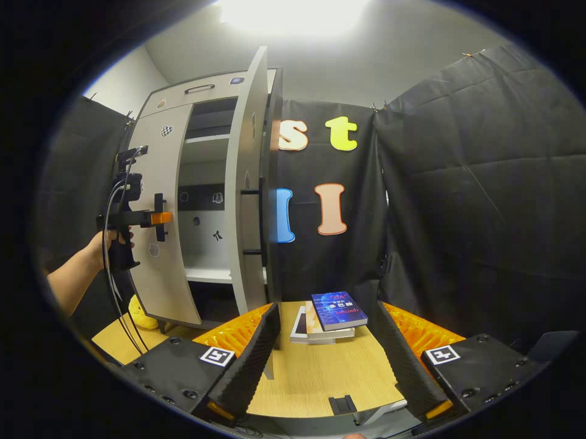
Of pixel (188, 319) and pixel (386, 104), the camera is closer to pixel (188, 319).
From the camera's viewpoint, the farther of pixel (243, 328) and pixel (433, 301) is pixel (433, 301).
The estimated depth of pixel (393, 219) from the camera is 886 millimetres.
